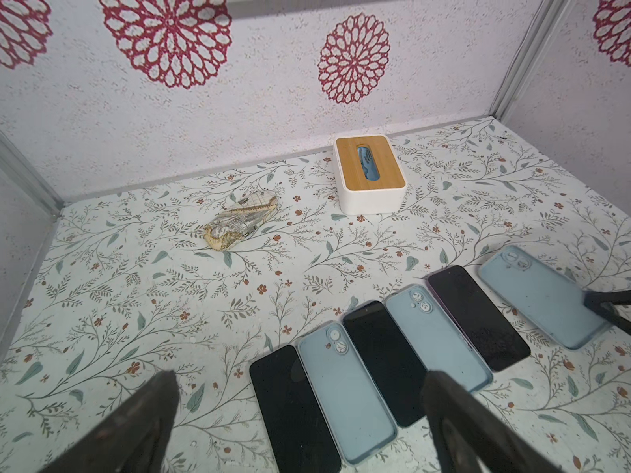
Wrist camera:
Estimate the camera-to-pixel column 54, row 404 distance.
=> about 335 millimetres
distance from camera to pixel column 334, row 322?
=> about 407 millimetres
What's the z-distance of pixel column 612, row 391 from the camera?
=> about 363 millimetres
